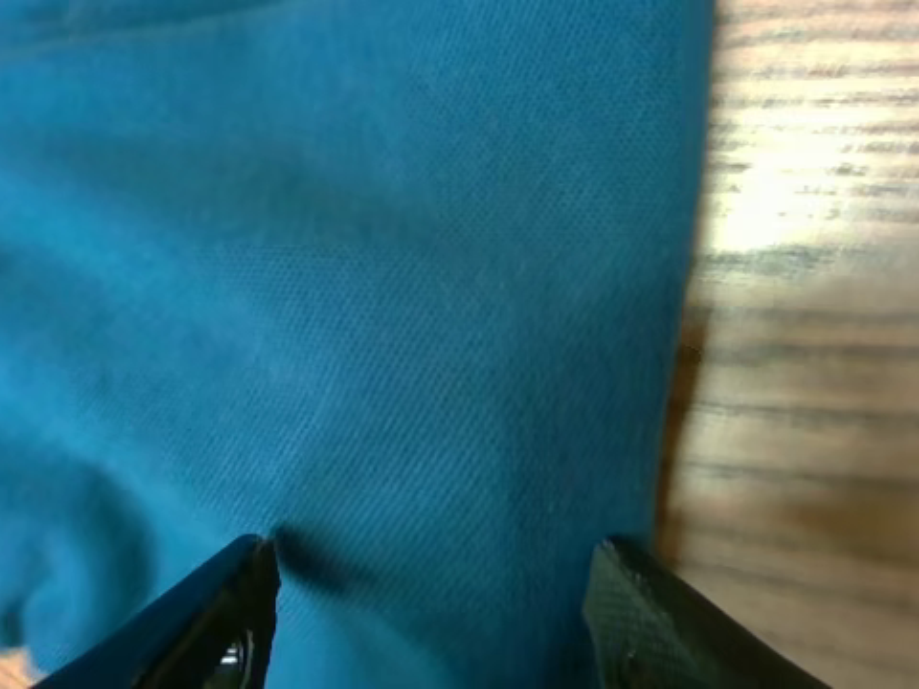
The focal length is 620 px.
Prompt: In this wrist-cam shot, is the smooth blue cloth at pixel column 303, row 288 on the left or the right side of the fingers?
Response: Left

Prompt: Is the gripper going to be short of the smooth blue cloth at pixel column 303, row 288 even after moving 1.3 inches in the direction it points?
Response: Yes

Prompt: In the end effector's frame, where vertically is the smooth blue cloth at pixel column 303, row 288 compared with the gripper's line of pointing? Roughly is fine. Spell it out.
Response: Up one inch

